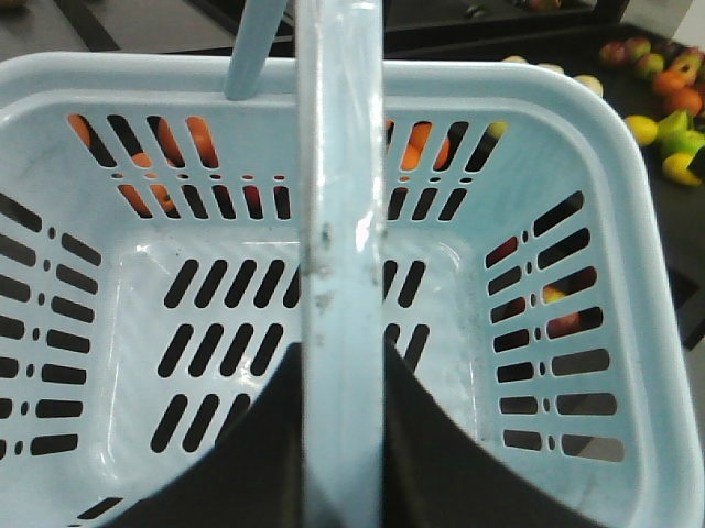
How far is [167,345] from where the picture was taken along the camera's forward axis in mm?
322

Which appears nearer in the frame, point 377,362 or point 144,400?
point 377,362

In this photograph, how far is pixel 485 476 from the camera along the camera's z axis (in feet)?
0.23

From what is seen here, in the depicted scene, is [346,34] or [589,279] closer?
[346,34]

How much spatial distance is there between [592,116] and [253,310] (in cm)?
21.0

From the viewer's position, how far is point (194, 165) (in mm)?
273

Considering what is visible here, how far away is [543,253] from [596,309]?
5.0 cm

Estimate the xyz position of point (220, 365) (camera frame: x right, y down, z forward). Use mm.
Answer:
(-73, 73, 321)

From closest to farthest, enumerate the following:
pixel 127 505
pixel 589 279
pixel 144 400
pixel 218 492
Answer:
pixel 218 492
pixel 589 279
pixel 127 505
pixel 144 400

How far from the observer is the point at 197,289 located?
0.33 m

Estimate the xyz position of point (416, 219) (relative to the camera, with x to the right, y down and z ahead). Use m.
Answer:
(0.046, -0.014, 0.349)

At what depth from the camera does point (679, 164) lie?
3.321 feet

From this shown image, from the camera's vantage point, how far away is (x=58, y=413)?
11.08 inches

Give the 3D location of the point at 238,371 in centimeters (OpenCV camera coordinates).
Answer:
(-6.3, 7.6, 32.0)

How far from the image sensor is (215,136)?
0.811 ft

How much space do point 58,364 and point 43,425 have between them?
3.0 cm

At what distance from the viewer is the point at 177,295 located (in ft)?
1.09

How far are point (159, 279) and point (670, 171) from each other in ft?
3.23

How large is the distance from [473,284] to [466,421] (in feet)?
0.27

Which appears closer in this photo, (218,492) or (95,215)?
(218,492)

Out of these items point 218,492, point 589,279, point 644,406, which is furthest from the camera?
point 589,279

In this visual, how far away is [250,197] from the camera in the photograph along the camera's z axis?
0.31 m

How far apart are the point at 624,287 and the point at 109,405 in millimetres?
268
